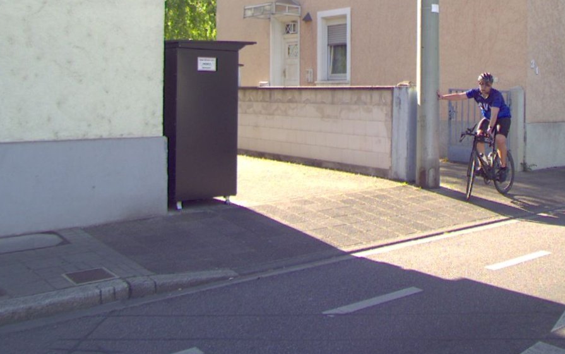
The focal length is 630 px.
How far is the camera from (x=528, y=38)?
1169 cm

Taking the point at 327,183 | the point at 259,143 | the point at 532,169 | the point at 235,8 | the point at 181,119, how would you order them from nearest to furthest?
the point at 181,119 < the point at 327,183 < the point at 532,169 < the point at 259,143 < the point at 235,8

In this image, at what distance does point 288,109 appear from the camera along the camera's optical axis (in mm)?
12246

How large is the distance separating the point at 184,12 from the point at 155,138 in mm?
21238

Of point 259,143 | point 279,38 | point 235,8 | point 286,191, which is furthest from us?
point 235,8

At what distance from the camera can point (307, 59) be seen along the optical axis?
55.9ft

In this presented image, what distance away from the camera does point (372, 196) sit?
28.3 feet

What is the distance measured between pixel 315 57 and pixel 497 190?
8.35 metres

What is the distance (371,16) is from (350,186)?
707 centimetres

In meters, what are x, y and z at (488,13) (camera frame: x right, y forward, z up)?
(4.20, 12.31, 3.19)

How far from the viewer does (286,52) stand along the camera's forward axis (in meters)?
18.4

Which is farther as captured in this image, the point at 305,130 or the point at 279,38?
the point at 279,38

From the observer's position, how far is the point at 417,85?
9.72m

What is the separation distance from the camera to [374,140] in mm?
10414

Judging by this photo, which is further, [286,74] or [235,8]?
[235,8]

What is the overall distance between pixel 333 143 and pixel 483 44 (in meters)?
3.98

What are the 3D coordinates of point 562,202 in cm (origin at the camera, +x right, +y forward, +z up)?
(407, 900, -37)

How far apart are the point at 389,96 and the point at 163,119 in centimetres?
404

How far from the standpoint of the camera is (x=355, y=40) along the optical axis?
15469 mm

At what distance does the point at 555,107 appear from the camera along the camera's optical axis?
40.5 feet

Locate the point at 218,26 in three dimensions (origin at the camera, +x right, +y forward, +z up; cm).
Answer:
(-214, 2070, 484)

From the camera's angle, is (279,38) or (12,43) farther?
(279,38)

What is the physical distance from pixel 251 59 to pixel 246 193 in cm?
1133
